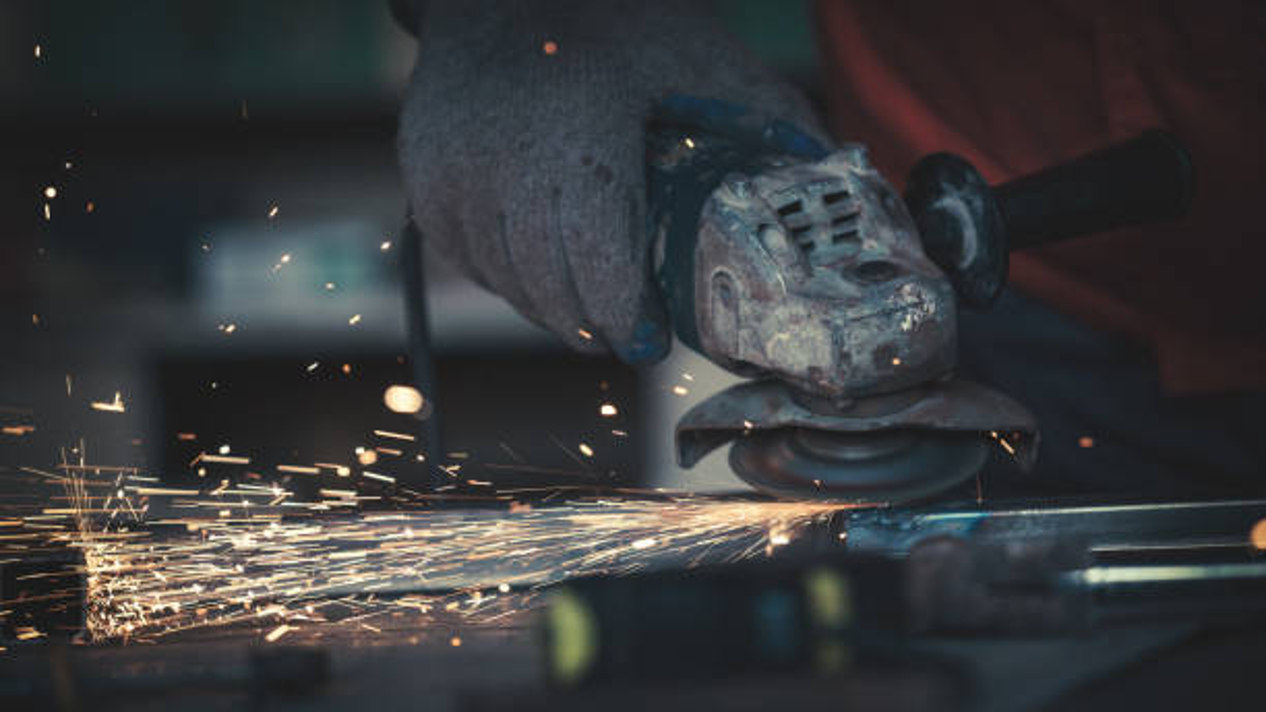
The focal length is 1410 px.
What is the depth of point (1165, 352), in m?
0.699
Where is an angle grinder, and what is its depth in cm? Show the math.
Position in the image: (863, 297)
Edges: (685, 342), (1186, 210)
Size in pixels = sqrt((1186 - 685)^2 + (342 - 210)^2) = 518 px
Real size ≈ 18.6 cm
Depth = focal length * real size / size in pixels = 1410 * 18.6 / 518 = 50.6 cm
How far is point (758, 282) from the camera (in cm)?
49.2
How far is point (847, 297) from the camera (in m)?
0.477
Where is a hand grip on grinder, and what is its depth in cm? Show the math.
Position in the image: (1041, 205)
Edges: (919, 234), (1190, 170)
Size in pixels = sqrt((1190 - 919)^2 + (234 - 170)^2) = 278 px
Real size ≈ 10.3 cm
Depth = focal length * real size / size in pixels = 1410 * 10.3 / 278 = 52.2 cm
